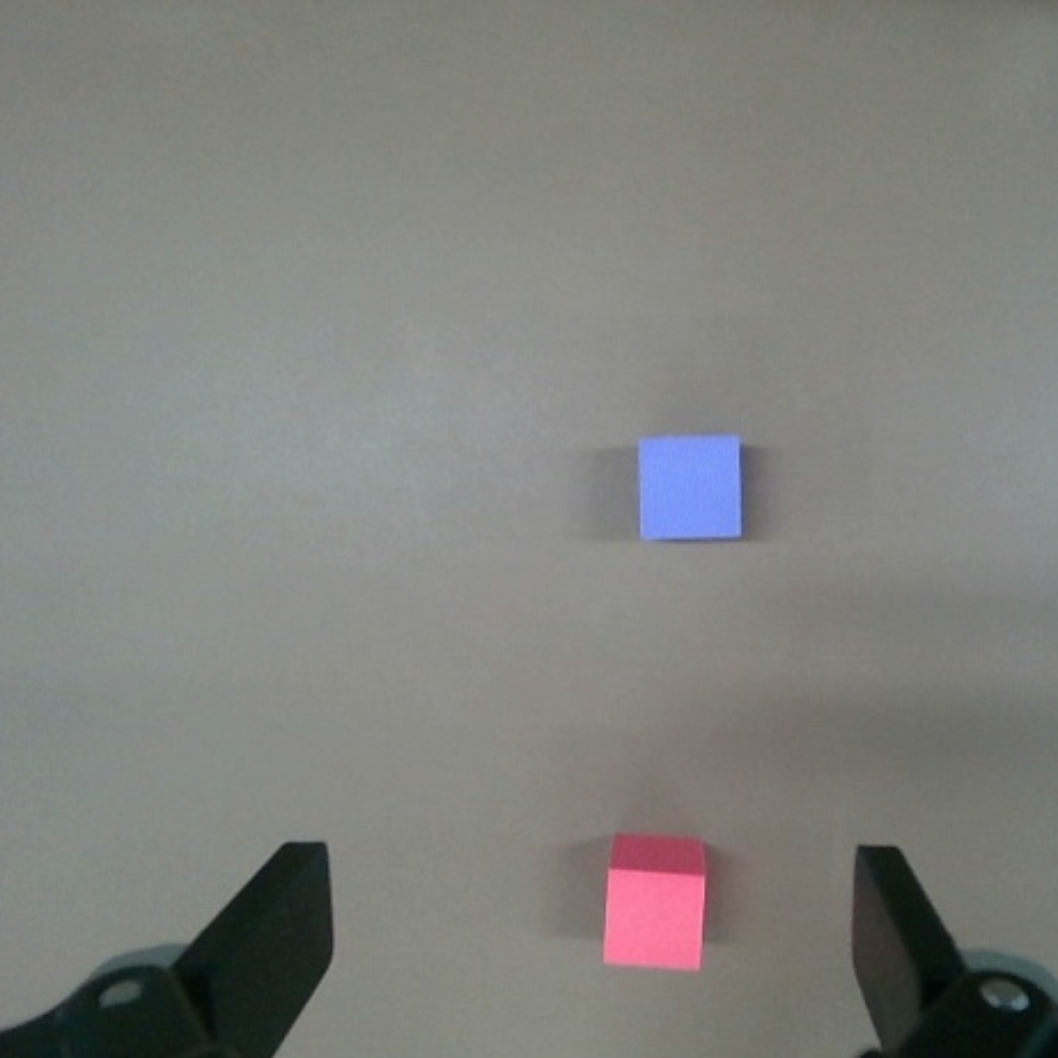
### please estimate depth for the block at (657, 873)
No need to be exact.
Around 0.55 meters.

### Hey, how wide's the block at (657, 873)? No need to be exact.
Looks like 0.06 meters.

